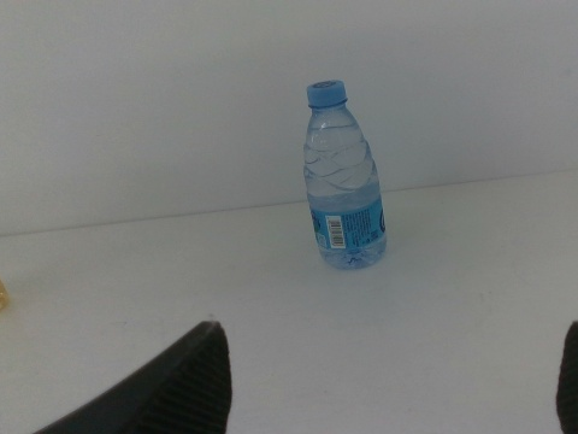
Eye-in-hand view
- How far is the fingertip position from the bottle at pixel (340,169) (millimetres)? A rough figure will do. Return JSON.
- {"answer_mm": 341}
